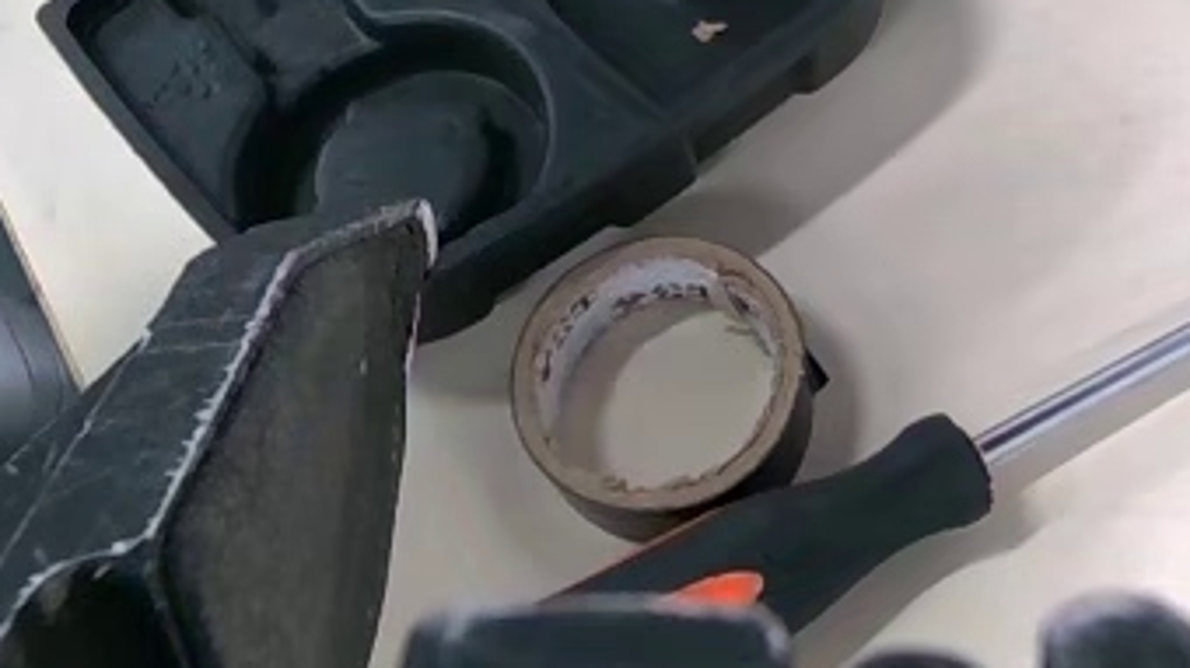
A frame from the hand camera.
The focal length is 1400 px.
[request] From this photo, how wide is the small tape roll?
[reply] about 4.9 centimetres
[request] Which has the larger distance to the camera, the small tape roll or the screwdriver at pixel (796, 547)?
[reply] the small tape roll
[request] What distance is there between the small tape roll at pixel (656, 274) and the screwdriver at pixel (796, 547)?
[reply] about 5.7 centimetres
